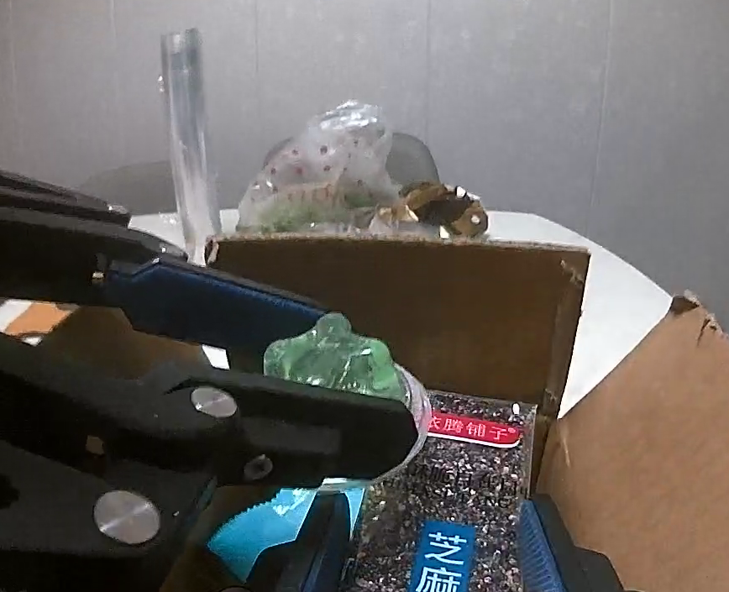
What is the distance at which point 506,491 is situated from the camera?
12.1 centimetres

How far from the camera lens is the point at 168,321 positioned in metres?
0.120

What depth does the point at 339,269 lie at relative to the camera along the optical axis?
17.1cm

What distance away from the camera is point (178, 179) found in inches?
22.90

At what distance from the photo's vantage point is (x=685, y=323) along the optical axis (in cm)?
14.1

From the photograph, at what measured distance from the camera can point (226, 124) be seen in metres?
1.163

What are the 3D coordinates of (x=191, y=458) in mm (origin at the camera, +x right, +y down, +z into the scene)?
(-23, 20, 63)

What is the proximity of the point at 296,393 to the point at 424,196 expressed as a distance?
529mm

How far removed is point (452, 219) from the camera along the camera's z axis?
1.981 feet

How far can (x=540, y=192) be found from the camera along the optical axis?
113.2cm

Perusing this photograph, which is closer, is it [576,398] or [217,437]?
[217,437]

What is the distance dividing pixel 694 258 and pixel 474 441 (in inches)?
50.31

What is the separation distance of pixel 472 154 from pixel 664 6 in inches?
22.93

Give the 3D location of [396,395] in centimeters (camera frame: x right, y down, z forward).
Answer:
(0.7, 2.2, 11.6)

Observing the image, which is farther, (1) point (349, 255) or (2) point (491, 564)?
(1) point (349, 255)

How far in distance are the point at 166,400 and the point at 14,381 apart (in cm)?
2.2

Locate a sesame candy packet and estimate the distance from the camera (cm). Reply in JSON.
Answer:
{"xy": [436, 584], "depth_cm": 9.7}

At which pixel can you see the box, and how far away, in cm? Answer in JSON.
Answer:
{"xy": [705, 465], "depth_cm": 10.5}

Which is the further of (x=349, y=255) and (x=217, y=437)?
(x=349, y=255)
